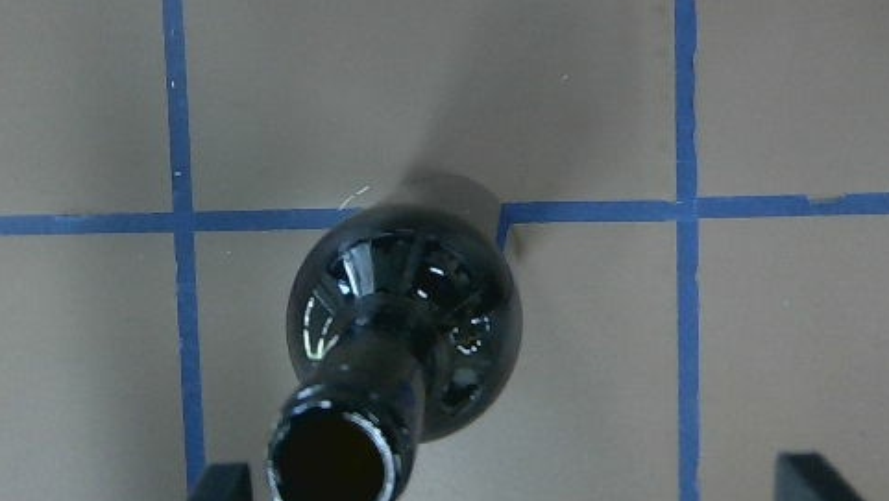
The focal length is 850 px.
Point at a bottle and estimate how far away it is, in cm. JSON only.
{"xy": [405, 309], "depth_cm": 22.9}
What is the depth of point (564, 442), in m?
0.410
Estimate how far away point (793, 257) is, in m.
0.395
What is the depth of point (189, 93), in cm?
41.3
